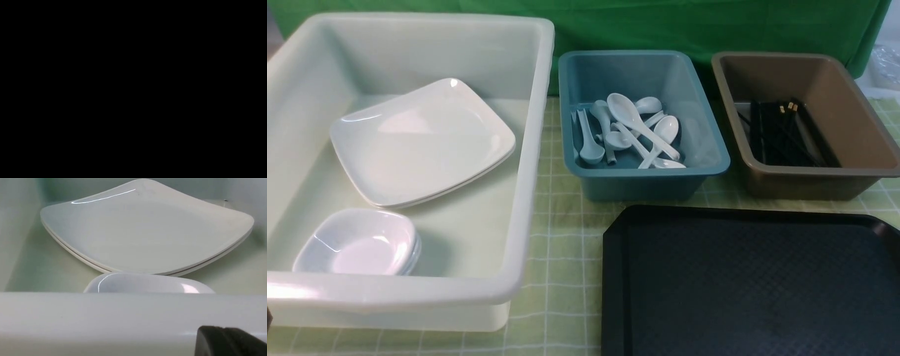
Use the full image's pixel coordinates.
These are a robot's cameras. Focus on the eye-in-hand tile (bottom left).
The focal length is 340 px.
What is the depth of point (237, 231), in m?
0.45
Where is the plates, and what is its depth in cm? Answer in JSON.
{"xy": [146, 226], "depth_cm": 49.3}
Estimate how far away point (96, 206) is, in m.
0.54
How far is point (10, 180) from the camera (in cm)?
44.1
